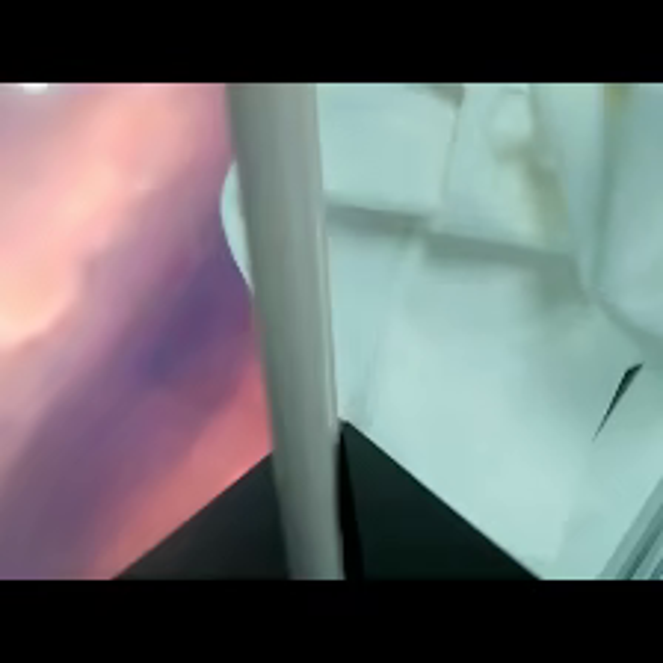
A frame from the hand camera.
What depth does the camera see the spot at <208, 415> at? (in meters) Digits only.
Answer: 0.414
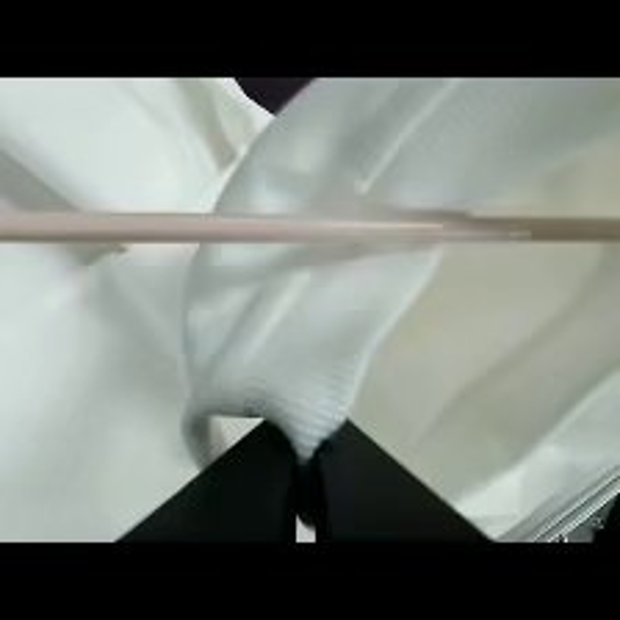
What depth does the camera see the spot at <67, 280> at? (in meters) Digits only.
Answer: 0.295
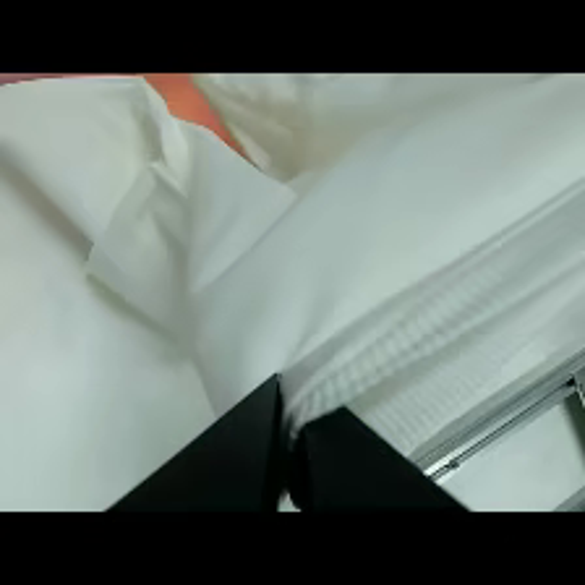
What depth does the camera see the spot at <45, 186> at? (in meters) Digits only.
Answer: 0.377
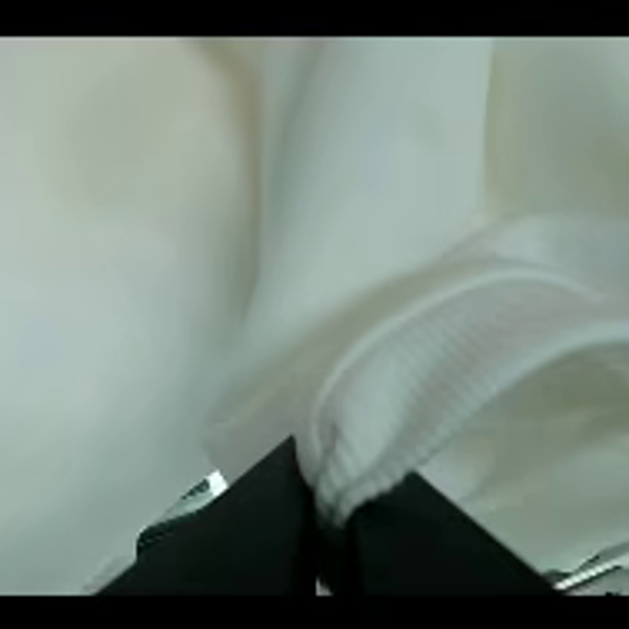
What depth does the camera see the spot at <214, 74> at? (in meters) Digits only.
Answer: 0.252
